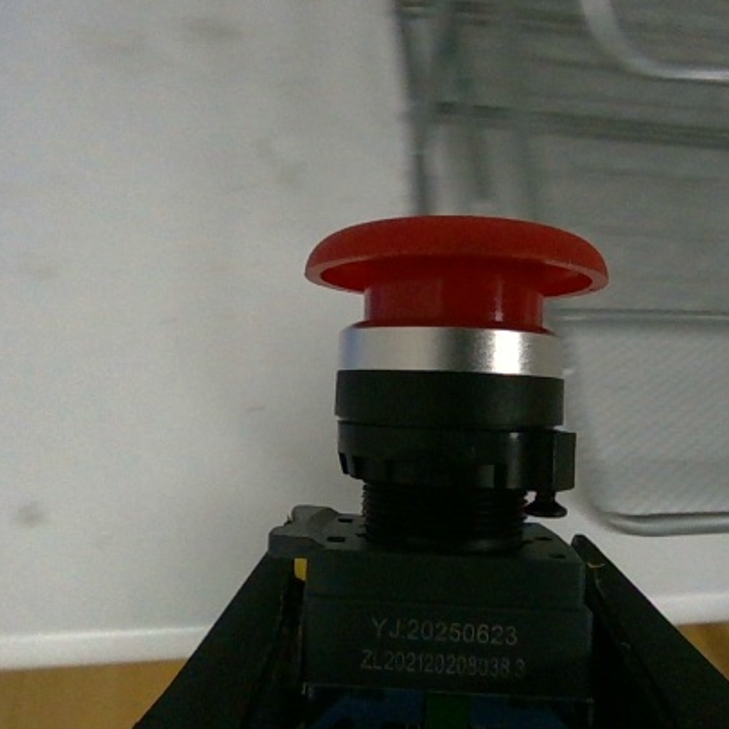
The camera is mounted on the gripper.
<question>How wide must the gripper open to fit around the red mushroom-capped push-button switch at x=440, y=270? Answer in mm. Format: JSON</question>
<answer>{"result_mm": 12}</answer>
